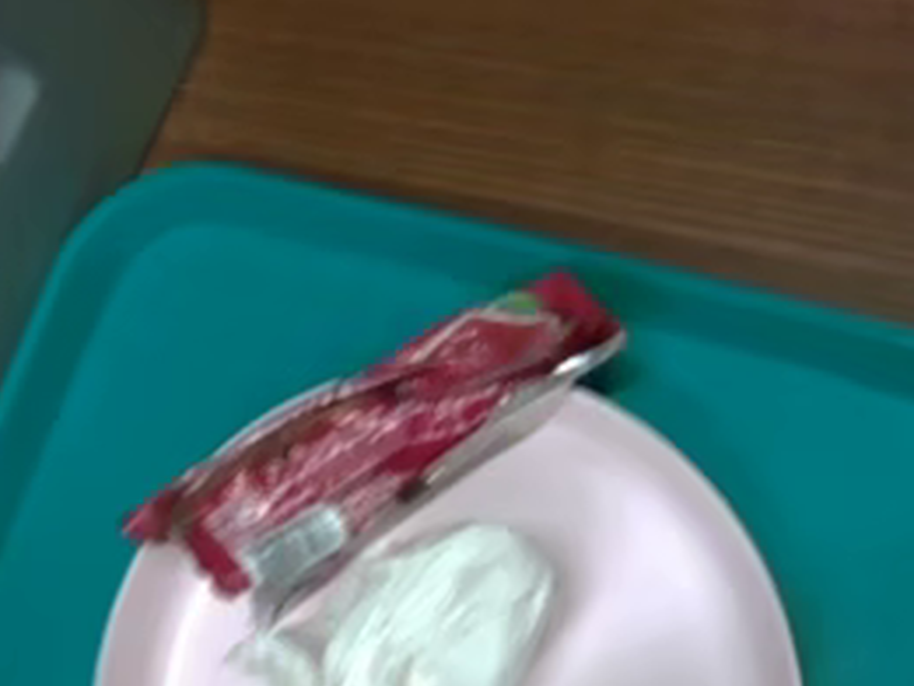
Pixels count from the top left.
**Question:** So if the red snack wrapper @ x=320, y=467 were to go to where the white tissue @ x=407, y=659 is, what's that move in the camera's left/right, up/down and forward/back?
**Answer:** Right by 2 cm, down by 5 cm and back by 3 cm.

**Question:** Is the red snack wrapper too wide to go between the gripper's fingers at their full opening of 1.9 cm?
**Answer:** Yep.

